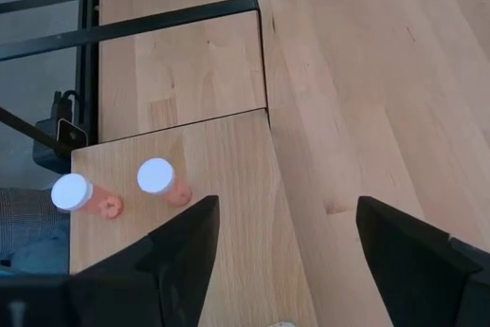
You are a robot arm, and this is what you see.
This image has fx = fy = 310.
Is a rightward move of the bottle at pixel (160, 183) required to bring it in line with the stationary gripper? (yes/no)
Yes.

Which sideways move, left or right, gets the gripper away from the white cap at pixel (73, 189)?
right

